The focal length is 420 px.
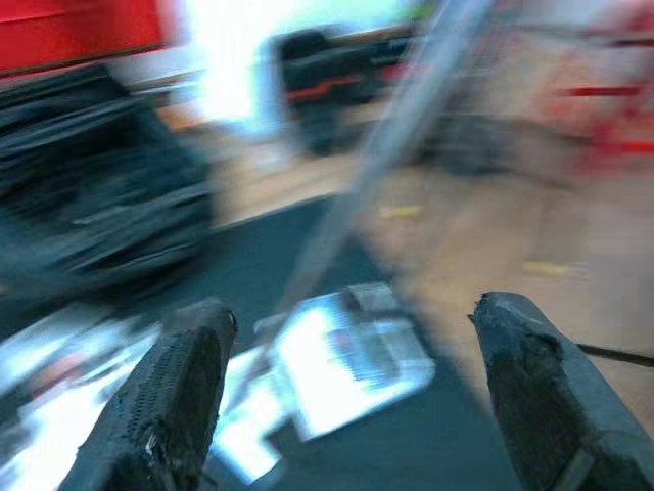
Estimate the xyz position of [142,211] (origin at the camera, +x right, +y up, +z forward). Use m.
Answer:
(-0.371, 0.065, 0.812)

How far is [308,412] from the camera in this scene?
2.535 ft

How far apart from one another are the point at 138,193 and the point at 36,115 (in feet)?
0.80

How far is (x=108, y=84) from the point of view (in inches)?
35.51

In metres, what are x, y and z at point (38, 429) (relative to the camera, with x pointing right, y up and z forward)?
(-0.503, -0.318, 0.707)

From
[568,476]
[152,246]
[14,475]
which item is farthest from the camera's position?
[152,246]

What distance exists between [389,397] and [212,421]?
0.76 meters

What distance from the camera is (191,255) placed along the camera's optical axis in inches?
35.99

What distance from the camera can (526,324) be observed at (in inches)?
3.29

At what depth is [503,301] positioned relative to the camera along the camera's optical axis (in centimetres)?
9.8

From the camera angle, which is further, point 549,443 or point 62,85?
point 62,85

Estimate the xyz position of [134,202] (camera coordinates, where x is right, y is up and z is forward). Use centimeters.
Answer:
(-44.8, 9.6, 93.7)

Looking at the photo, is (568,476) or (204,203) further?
(204,203)

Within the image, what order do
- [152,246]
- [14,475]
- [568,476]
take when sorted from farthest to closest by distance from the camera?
[152,246] → [14,475] → [568,476]

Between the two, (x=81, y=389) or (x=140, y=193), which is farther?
(x=140, y=193)

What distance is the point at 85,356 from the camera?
0.78 meters

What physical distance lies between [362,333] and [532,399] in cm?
77.0

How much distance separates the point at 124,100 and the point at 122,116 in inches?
1.31

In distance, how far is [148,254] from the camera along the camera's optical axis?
828 mm

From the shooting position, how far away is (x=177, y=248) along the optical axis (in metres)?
0.86

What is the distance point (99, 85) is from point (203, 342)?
1.01 m

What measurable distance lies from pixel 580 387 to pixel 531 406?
0.01 metres

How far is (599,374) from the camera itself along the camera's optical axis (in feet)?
0.23
